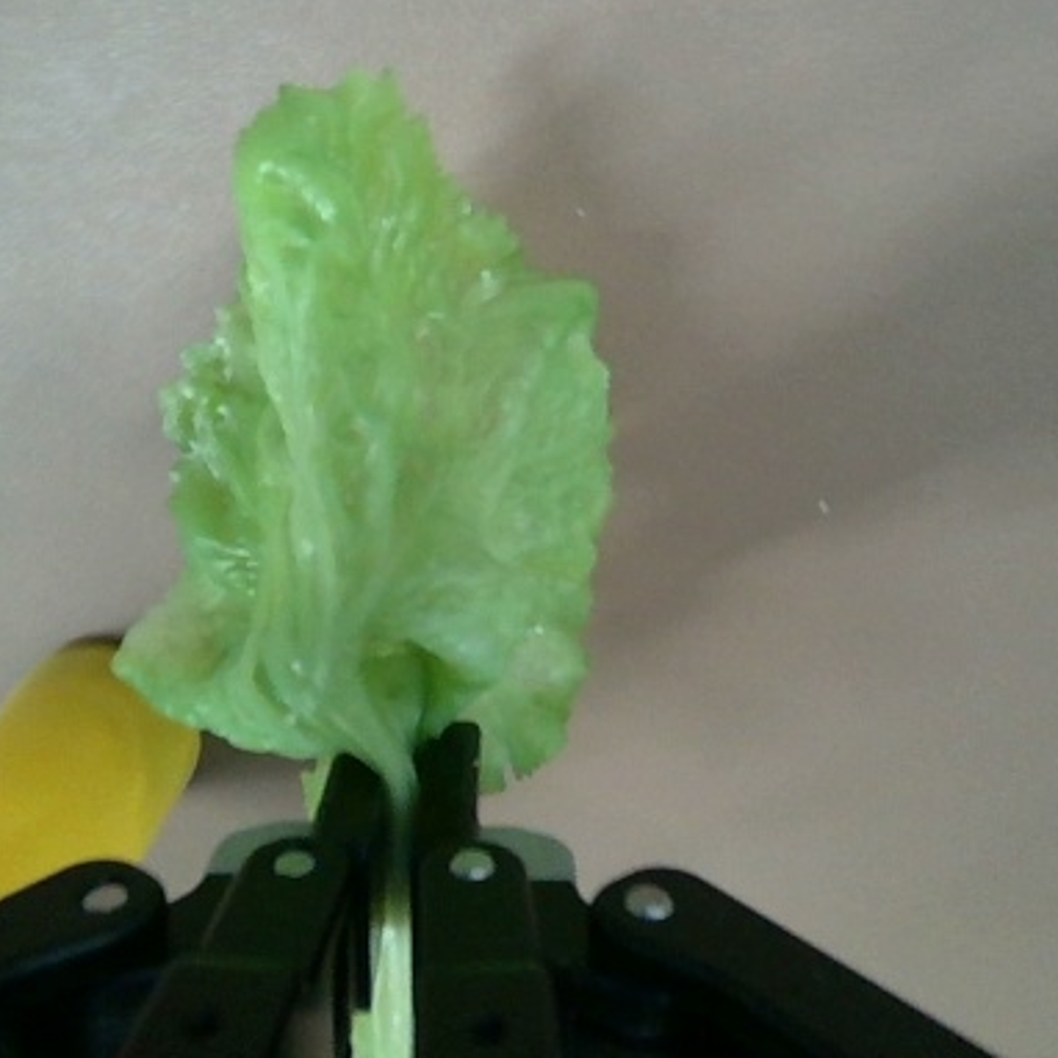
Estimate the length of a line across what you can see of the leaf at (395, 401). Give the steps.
True size ~ 8.3 cm
Edge pixels: (336, 757), (437, 156)
Size in pixels = sqrt((437 - 336)**2 + (757 - 156)**2) = 609 px
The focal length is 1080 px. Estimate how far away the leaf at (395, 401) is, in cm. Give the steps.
Distance = focal length * true size / size in pixels = 1080 * 8.3 / 609 = 14.7 cm
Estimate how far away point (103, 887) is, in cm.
11.1
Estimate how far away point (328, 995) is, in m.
0.110
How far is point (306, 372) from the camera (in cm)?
13.4
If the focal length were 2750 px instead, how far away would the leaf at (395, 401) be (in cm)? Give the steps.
Distance = focal length * true size / size in pixels = 2750 * 8.3 / 609 = 37.5 cm
